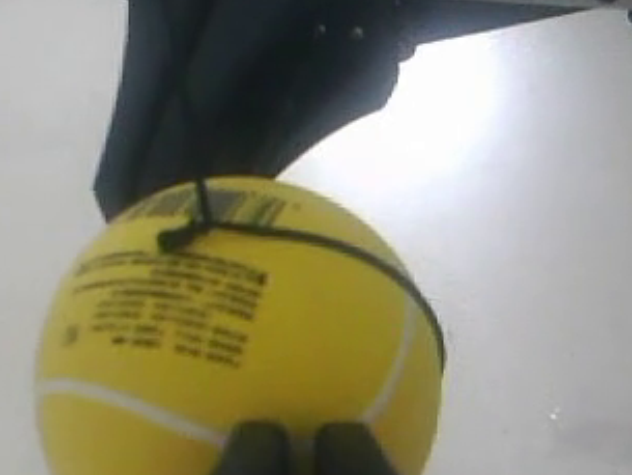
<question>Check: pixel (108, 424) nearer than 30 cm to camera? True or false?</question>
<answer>true</answer>
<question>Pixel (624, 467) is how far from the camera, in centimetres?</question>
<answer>37.7</answer>
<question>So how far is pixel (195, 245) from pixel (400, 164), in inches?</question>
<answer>16.2</answer>
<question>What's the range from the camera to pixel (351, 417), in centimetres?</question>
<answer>13.4</answer>
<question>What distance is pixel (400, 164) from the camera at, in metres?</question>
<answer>0.549</answer>
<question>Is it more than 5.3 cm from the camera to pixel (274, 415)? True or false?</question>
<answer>true</answer>
